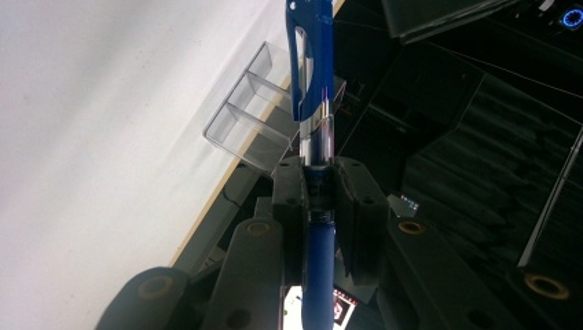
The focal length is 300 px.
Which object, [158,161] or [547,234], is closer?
[158,161]

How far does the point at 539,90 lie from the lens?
271.0cm

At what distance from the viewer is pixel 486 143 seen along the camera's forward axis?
3033 mm

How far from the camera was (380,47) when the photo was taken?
2248 mm

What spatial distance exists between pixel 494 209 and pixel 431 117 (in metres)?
1.573

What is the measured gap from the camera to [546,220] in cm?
293.2

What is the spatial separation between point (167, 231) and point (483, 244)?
3531 millimetres

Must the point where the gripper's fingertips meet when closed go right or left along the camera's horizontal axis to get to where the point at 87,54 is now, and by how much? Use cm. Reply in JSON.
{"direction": "left", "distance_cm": 11.6}

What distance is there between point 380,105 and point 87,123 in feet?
8.531

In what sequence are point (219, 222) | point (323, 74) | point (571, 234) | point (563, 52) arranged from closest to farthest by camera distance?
point (323, 74) < point (219, 222) < point (563, 52) < point (571, 234)

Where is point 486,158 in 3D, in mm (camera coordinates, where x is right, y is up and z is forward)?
(1997, 57, 3039)

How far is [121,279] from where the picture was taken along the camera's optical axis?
327mm

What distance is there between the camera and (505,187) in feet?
9.912

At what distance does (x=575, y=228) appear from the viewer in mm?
2883

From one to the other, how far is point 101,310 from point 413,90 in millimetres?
2320

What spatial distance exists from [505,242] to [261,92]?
3.621 m

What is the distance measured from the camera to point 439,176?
3.112 metres

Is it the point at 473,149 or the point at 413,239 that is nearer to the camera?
the point at 413,239

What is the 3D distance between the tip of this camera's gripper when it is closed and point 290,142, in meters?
0.189

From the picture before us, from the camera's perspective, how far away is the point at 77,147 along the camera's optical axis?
0.183 meters

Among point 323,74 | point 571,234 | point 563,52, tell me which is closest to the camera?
point 323,74

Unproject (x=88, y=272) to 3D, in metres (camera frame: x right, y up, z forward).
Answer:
(-0.180, -0.097, 0.264)

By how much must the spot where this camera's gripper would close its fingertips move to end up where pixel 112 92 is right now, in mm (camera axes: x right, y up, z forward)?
(-119, 51, 71)

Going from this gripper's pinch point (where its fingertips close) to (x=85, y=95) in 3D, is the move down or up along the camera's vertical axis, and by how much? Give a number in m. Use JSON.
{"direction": "up", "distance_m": 0.046}

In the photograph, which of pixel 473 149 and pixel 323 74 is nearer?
pixel 323 74

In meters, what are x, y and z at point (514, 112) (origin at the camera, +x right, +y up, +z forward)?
(2.255, 0.527, 2.985)

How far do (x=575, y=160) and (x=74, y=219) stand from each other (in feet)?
12.899
